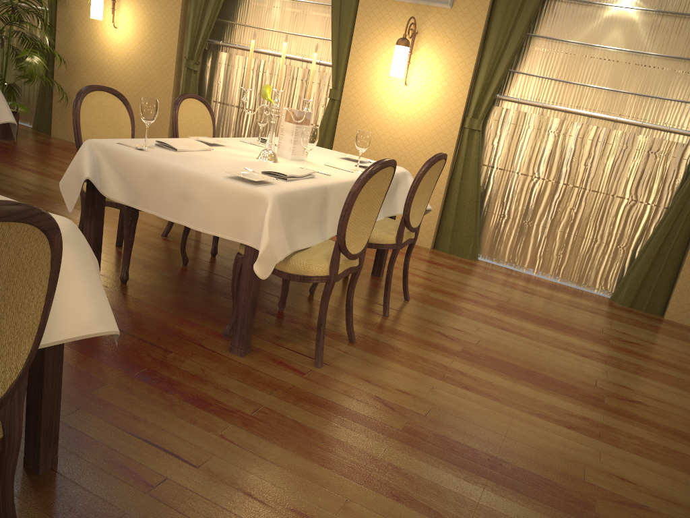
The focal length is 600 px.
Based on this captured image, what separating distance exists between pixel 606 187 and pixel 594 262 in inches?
23.6

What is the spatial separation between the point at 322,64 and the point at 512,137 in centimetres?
183

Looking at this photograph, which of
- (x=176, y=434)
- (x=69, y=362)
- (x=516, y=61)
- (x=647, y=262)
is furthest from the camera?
(x=516, y=61)

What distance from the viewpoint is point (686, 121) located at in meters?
4.36

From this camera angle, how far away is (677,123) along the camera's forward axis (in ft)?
14.4

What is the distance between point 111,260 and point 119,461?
1.83 meters

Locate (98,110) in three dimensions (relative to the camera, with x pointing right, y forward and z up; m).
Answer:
(-1.35, 3.26, 0.81)

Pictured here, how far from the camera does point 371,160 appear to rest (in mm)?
3915

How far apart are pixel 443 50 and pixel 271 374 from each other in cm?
328

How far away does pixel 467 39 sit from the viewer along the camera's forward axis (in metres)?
4.67

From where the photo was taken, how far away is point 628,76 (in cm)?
446

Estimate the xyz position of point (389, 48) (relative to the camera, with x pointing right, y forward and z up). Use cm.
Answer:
(37, 495, 174)

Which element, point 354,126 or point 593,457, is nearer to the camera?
point 593,457

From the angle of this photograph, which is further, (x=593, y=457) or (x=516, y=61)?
(x=516, y=61)

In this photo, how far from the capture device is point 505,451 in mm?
2313

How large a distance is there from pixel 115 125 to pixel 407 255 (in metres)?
1.85

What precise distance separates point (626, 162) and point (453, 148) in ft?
4.29

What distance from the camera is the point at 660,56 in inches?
171

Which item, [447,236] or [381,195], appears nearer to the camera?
[381,195]

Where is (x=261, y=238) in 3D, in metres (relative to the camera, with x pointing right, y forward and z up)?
(-0.33, 2.35, 0.08)

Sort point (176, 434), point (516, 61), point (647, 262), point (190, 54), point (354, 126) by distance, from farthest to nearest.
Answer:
1. point (190, 54)
2. point (354, 126)
3. point (516, 61)
4. point (647, 262)
5. point (176, 434)

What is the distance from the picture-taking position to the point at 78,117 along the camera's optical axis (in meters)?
3.13

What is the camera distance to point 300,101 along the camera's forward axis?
18.3ft
